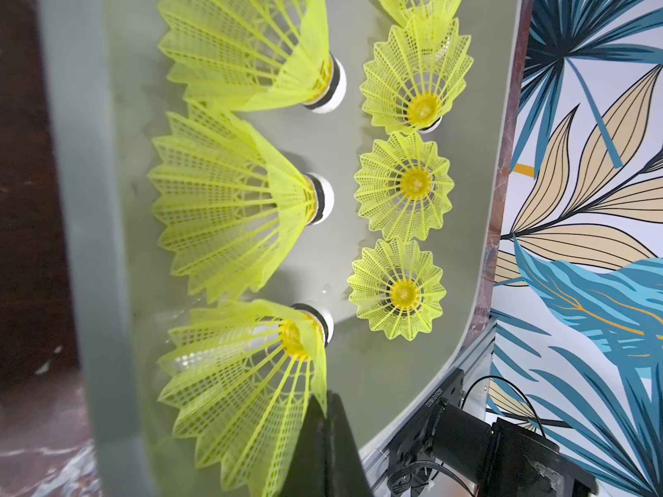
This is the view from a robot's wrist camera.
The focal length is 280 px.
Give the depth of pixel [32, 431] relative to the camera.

0.093 m.

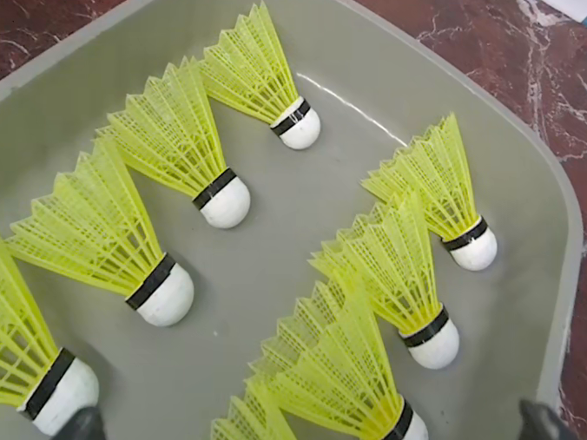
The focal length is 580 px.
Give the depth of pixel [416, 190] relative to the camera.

0.319 m.

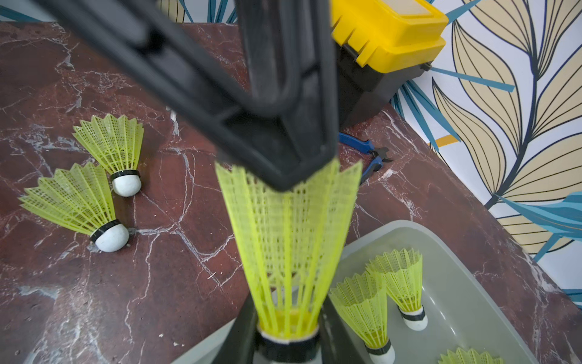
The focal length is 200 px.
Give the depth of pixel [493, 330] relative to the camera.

0.225 m.

